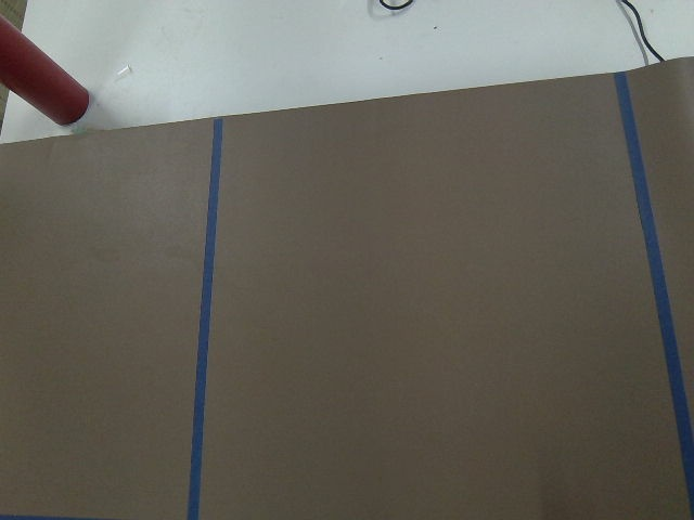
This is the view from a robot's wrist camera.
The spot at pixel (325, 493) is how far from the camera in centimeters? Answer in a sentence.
I'd estimate 42.5 cm.
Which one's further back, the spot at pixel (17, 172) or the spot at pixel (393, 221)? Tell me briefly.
The spot at pixel (17, 172), I'd say.
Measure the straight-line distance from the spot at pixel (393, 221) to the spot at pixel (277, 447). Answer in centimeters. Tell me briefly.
23.0 cm
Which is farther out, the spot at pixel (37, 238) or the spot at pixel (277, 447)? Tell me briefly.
The spot at pixel (37, 238), by depth.
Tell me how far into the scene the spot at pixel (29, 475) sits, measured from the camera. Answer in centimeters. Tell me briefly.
Roughly 47.7 cm.
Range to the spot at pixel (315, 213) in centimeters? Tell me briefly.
49.4 cm from the camera.
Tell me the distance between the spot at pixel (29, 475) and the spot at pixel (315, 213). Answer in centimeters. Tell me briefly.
Straight line: 36.9 cm.
